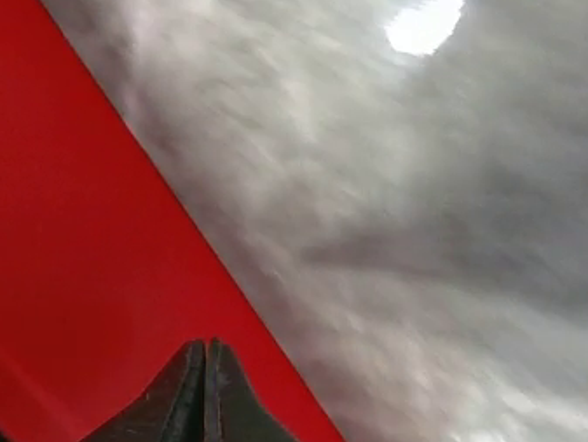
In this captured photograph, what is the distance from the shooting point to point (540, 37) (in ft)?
0.27

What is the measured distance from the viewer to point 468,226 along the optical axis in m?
0.11

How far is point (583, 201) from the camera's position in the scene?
95 mm

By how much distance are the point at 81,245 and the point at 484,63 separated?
8.0 cm

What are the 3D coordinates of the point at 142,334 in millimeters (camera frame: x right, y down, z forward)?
(-32, 24, 141)

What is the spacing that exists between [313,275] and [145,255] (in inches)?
1.45

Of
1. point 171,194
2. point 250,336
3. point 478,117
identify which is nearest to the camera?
point 478,117

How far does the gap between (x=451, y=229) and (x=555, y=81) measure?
35 mm

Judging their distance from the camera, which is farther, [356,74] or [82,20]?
[82,20]

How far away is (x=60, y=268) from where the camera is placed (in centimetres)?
12.6

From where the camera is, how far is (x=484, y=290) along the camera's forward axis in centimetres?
12.0

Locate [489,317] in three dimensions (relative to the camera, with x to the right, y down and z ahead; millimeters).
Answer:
(34, 17, 124)

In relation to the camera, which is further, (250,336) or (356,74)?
(250,336)

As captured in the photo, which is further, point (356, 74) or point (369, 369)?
point (369, 369)

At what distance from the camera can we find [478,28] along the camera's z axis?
0.282 feet

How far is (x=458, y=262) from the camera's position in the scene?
0.12 meters

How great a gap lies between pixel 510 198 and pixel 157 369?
8.1 cm

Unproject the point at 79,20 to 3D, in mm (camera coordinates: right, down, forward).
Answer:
(-43, -40, 135)

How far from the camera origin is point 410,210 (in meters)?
0.12

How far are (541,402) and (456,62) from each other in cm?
7.4

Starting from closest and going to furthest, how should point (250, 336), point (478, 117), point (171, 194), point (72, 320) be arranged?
point (478, 117)
point (72, 320)
point (171, 194)
point (250, 336)

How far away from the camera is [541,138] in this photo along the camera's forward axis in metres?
0.09

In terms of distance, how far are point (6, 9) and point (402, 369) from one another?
111 mm
